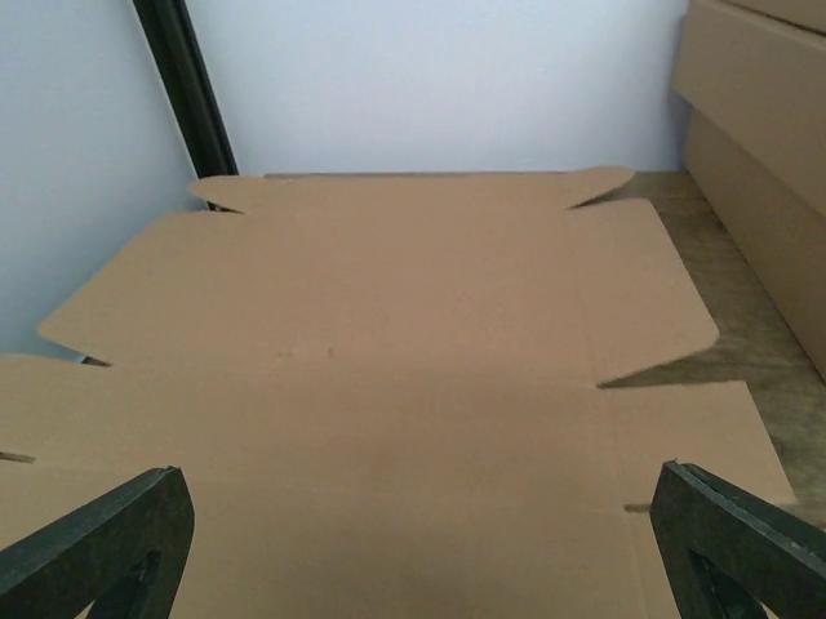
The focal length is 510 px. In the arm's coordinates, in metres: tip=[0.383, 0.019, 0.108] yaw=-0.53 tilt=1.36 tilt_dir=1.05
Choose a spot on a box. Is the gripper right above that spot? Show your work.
Box: at (750, 74)
Where the gripper would land: below the picture
Gap right in the picture: about 0.186 m
Gap up in the picture: about 0.248 m
Picture right, in the arm's axes = (cos(yaw), sin(yaw)) = (cos(-0.53), sin(-0.53)) = (0.863, -0.506)
Picture up, in the arm's axes = (-sin(yaw), cos(yaw)) = (0.506, 0.863)
Move = gap right * picture right + gap up * picture up = 0.186 * (0.863, -0.506) + 0.248 * (0.506, 0.863) = (0.286, 0.120) m
Goal = tip + move = (0.383, 0.019) + (0.286, 0.120) = (0.669, 0.139) m
Length of the move = sqrt(0.286^2 + 0.120^2) = 0.310 m
Lined up (within 0.02 m)? 0.310 >= 0.02, so no
